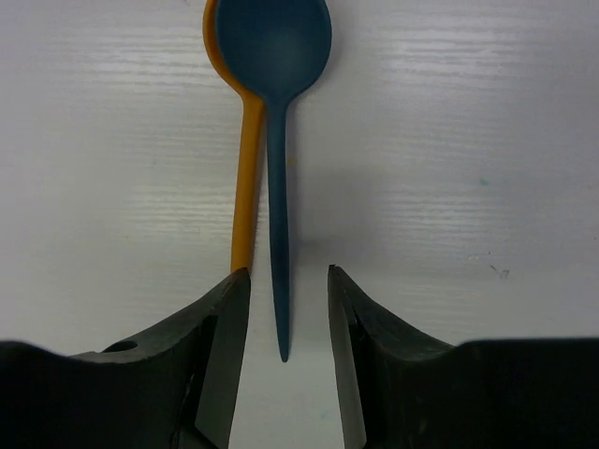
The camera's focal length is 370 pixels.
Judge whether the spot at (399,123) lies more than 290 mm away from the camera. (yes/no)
no
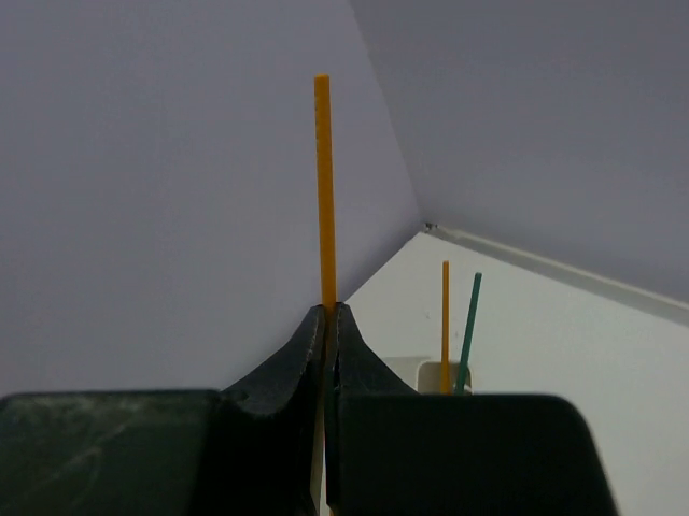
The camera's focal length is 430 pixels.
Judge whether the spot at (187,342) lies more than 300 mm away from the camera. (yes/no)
yes
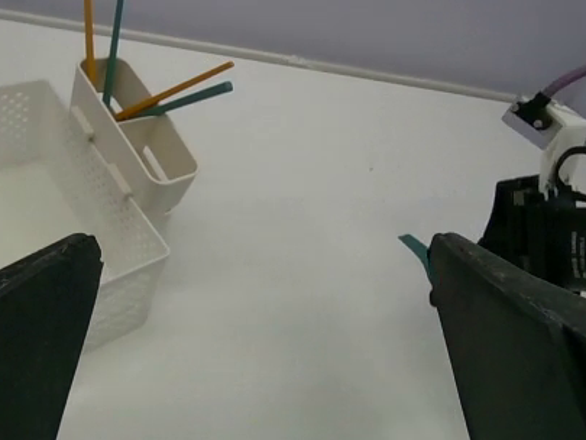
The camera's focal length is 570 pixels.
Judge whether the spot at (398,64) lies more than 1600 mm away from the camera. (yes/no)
no
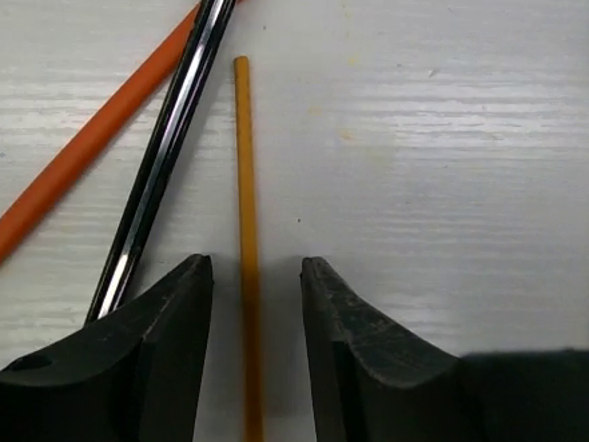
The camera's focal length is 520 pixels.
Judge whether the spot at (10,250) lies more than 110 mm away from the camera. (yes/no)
yes
